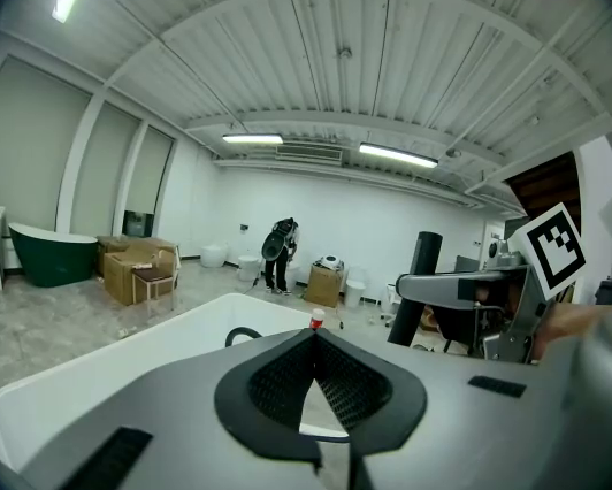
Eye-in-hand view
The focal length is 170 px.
**Compared with the spot at pixel 344,300, is the spot at pixel 268,99 closer to the camera?**
yes

**Which is further off, the person at pixel 280,269 or the spot at pixel 370,250?**
the spot at pixel 370,250

**Would you say the spot at pixel 289,207 lies more than 8 metres from where the camera is?**
no

**How far is the spot at pixel 343,268 from me, looking through this camera?**
3.22 metres

**The person at pixel 280,269 to the spot at pixel 289,207, how far?**
1.58 metres

**How far is it from the spot at pixel 389,229 over to the spot at pixel 261,83?**
3.44 metres

**What is the distance between the camera and the spot at pixel 389,229?**
3.48 metres

**At what distance from the camera does the spot at pixel 261,83 appear?**
1.72 metres

